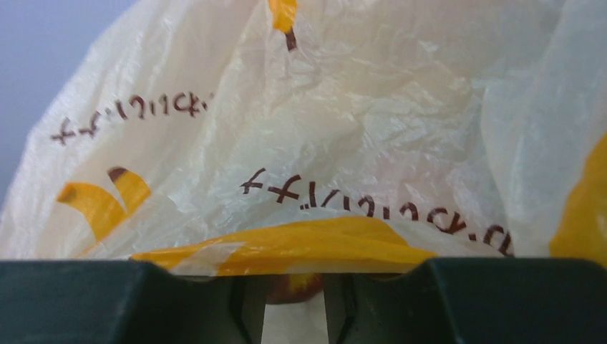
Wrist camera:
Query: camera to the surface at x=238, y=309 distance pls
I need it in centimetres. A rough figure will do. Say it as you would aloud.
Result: seven centimetres
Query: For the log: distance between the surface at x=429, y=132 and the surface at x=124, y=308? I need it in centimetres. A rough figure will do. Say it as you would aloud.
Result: seventeen centimetres
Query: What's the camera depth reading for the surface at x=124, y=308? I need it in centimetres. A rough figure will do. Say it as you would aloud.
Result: three centimetres
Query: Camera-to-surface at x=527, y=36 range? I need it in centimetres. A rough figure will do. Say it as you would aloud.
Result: seventeen centimetres
